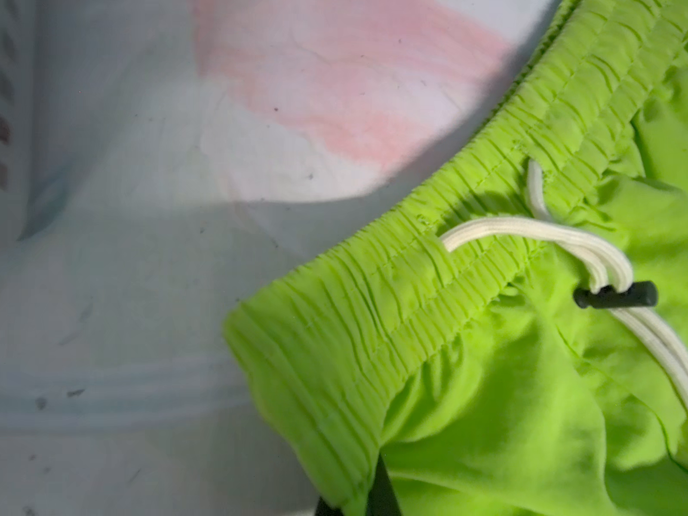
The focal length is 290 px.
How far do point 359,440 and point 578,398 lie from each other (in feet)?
0.30

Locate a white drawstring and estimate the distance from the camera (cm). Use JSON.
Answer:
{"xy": [578, 250], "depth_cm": 10.8}

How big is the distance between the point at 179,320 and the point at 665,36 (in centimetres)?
23.9

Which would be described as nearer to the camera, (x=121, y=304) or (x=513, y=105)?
(x=121, y=304)

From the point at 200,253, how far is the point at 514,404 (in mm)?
124

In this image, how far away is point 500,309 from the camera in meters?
0.11

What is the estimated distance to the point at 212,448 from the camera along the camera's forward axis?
9.3 centimetres

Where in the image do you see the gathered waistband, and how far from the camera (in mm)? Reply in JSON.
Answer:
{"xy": [398, 286], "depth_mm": 101}

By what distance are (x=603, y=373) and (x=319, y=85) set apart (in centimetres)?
15.9

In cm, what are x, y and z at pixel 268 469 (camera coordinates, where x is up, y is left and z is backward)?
(-6.8, 2.6, -9.5)

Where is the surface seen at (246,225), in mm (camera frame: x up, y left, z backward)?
(10, 35, -105)

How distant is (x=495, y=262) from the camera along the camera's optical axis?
10.8 centimetres

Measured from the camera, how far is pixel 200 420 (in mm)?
94

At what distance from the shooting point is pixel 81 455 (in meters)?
0.09

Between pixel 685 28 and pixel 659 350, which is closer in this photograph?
pixel 659 350

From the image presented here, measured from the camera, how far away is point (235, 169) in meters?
0.11

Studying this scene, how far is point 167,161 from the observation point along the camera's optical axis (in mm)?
104

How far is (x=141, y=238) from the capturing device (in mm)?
99

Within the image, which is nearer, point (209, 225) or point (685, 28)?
point (209, 225)
